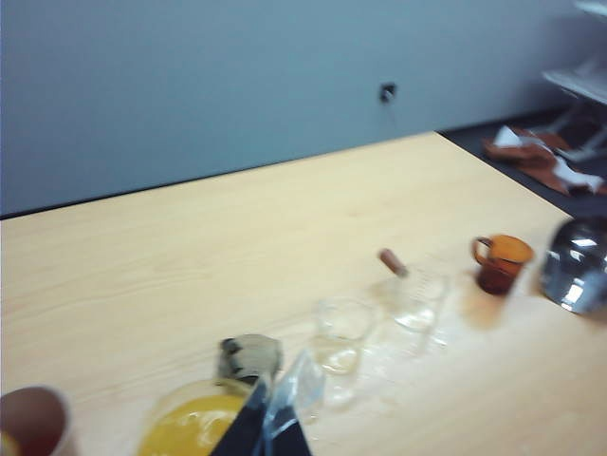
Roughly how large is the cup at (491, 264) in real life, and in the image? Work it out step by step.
Actual size ≈ 7.5 cm
Opposite edges: (478, 283), (511, 237)
Size in pixels = √((511 − 478)² + (283 − 237)²) = 57 px
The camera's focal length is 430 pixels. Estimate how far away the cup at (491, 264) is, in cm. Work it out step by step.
Depth = focal length × actual size ÷ size in pixels = 430 × 7.5 ÷ 57 = 56.6 cm
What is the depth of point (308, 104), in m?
1.93
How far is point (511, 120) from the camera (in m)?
2.66
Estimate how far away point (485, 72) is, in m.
2.34
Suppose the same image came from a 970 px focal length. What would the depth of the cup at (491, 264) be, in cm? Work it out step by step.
Depth = focal length × actual size ÷ size in pixels = 970 × 7.5 ÷ 57 = 127.6 cm
